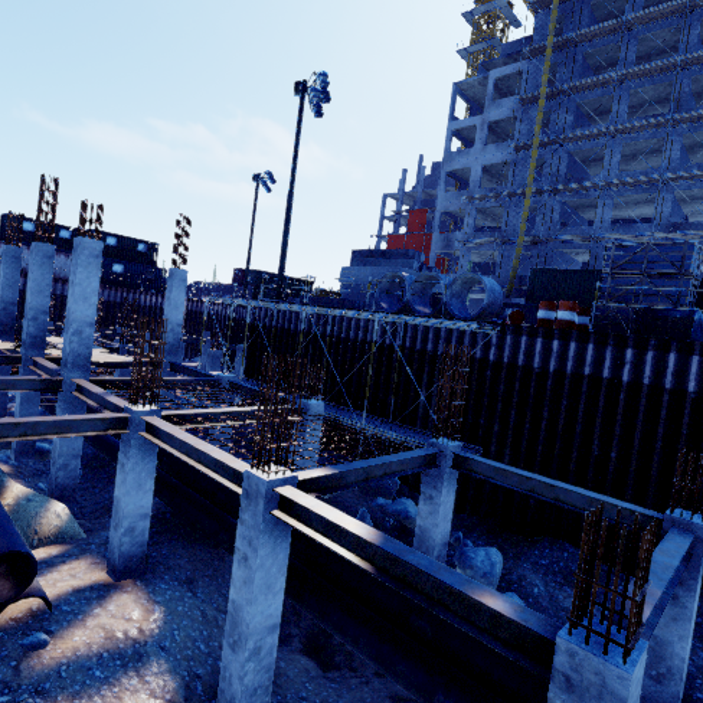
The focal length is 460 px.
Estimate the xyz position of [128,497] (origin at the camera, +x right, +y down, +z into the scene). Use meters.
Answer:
(-4.92, 3.26, 10.75)

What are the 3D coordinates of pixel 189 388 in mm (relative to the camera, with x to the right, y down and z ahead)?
(-5283, 1206, 15738)

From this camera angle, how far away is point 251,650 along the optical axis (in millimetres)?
7269

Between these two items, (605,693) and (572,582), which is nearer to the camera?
(605,693)

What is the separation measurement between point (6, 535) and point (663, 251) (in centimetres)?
1670

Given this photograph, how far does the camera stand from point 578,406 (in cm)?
1273

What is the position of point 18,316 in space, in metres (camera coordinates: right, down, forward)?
(-25.80, -2.78, 38.15)

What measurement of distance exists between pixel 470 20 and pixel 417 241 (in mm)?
29825

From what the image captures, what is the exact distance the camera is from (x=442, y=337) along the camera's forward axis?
1605cm

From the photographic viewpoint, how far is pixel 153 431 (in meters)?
10.5

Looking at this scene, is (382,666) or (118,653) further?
(118,653)

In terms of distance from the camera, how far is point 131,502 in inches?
425

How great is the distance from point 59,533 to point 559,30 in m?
51.1

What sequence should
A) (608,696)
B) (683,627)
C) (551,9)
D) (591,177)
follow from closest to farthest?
(608,696) < (683,627) < (591,177) < (551,9)

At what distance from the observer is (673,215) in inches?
1319

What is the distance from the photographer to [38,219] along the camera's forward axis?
58.1ft

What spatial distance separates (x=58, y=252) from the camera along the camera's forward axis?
41567mm

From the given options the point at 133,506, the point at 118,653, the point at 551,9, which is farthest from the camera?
the point at 551,9

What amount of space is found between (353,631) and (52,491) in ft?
35.2

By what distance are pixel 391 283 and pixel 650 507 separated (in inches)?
479

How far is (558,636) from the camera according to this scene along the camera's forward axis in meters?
3.94

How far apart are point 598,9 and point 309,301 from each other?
37.2 meters

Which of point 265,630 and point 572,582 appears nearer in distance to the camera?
point 265,630
